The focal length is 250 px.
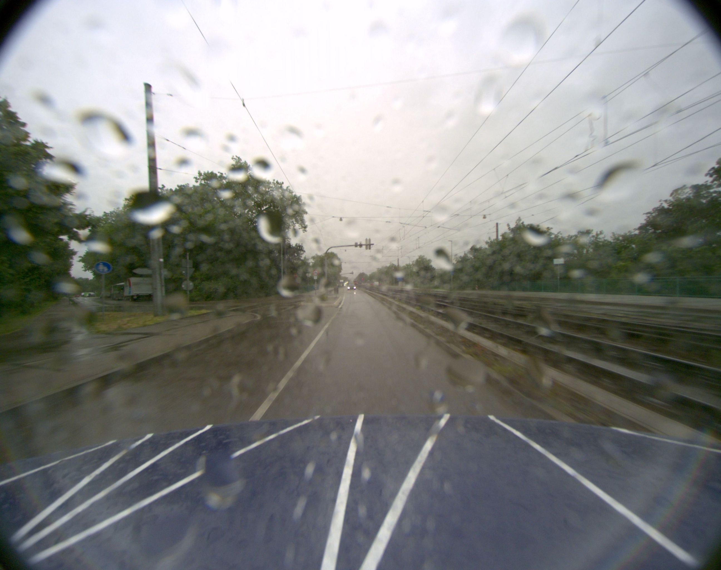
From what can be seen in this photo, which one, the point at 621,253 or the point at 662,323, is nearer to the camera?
the point at 662,323

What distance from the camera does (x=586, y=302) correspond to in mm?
15147

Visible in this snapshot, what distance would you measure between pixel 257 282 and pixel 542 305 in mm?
29926

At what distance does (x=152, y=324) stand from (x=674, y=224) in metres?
51.7

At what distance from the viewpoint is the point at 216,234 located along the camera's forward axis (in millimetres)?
31140

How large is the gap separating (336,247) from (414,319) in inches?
692

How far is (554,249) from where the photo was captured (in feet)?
111

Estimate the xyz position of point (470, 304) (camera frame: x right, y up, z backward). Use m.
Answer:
(6.44, -0.97, -14.99)

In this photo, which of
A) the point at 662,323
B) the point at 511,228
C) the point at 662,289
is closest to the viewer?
the point at 662,323

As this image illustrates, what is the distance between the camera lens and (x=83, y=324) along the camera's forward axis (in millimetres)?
12407

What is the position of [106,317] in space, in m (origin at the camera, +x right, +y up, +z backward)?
(-15.98, -1.83, -15.84)

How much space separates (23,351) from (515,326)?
14141 mm

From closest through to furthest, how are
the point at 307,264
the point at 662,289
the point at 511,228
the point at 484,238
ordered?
the point at 662,289 → the point at 511,228 → the point at 484,238 → the point at 307,264

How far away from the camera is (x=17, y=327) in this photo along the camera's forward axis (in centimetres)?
1126

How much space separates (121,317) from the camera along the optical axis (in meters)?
15.8

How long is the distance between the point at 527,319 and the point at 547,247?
95.4ft

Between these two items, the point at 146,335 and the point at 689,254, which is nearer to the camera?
the point at 146,335

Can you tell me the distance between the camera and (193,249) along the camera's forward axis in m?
35.0

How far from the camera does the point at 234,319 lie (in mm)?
12276

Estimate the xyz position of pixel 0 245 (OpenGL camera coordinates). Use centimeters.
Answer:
(-1817, 212, -1272)

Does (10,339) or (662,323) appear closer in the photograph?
(662,323)

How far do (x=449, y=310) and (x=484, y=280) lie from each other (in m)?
34.2

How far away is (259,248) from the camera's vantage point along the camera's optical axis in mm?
34445
